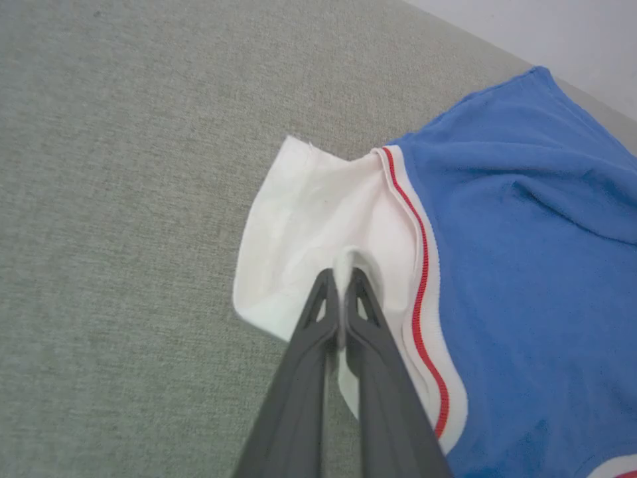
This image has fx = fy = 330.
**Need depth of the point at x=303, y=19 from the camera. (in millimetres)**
238 mm

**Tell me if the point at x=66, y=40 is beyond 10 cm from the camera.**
yes

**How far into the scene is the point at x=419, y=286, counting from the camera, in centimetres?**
14.8 cm

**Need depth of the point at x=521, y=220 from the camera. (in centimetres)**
19.9 cm

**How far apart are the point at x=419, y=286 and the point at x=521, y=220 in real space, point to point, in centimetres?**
10.5 cm

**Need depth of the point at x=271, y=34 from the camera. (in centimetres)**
21.6 cm

